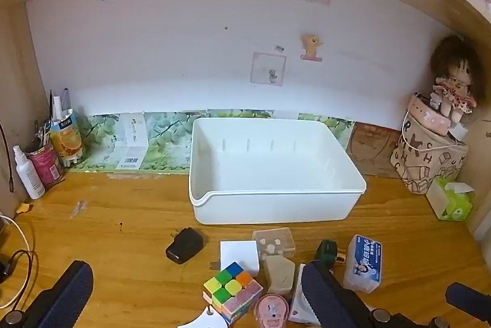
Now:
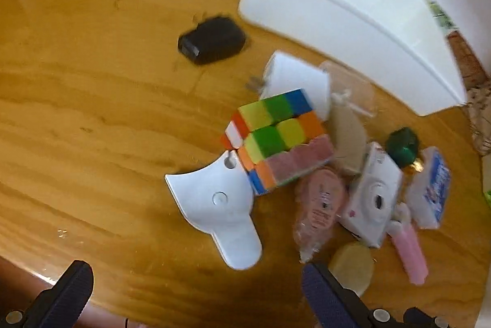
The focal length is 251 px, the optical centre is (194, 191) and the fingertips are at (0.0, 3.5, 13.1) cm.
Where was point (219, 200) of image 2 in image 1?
out of view
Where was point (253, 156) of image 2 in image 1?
[218, 305]
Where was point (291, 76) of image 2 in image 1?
[232, 254]
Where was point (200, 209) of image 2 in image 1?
out of view
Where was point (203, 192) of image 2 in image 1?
out of view
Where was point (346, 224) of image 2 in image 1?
[295, 320]
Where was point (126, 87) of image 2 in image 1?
[143, 285]
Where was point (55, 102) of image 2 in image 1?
[102, 298]
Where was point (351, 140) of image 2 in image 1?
[281, 272]
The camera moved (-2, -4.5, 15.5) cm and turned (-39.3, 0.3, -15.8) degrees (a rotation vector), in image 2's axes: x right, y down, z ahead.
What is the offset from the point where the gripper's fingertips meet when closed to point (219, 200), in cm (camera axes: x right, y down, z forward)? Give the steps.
Same point in image 1: out of view, so can't triangulate
Depth ≈ 17.2 cm
Right of the camera = (x - centre x) × depth / focal length = (219 - 194) × 17.2 / 251 = 1.7 cm
Down from the camera = (y - centre y) × depth / focal length = (200 - 191) × 17.2 / 251 = 0.6 cm
From the fingertips = (right, down, depth) - fingertips = (1.7, 0.6, 17.2) - (0.0, 3.5, 13.1) = (1.7, -2.9, 4.1) cm
If I closed now, would that point be between the fingertips? no
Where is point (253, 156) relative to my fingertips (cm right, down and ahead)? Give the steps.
Same point in image 1: (218, 305)
Lens distortion: too large to triangulate
Depth ≈ 15.2 cm
Right of the camera = (x - centre x) × depth / focal length = (253 - 194) × 15.2 / 251 = 3.6 cm
Down from the camera = (y - centre y) × depth / focal length = (156 - 191) × 15.2 / 251 = -2.1 cm
From the fingertips = (right, down, depth) - fingertips = (3.6, -2.1, 15.2) - (0.0, 3.5, 13.1) = (3.6, -5.6, 2.1) cm
If I closed now, would that point be between the fingertips? no
